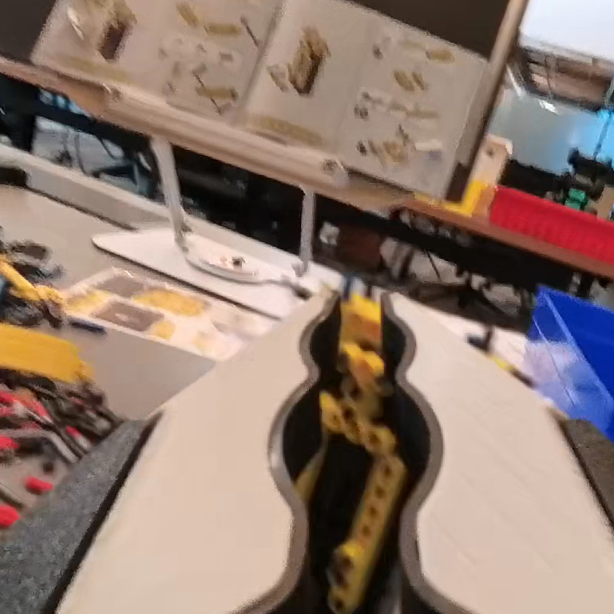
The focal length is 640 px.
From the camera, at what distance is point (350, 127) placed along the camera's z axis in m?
0.55

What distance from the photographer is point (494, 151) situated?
6.982 feet

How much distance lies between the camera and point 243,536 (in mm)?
76

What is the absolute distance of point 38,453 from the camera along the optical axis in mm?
301

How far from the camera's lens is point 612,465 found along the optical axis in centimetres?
8.3

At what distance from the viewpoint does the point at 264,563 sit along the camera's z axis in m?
0.07

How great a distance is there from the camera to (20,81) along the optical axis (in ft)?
8.16

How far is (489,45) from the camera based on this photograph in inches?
21.66

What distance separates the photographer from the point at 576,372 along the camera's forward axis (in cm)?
32.8
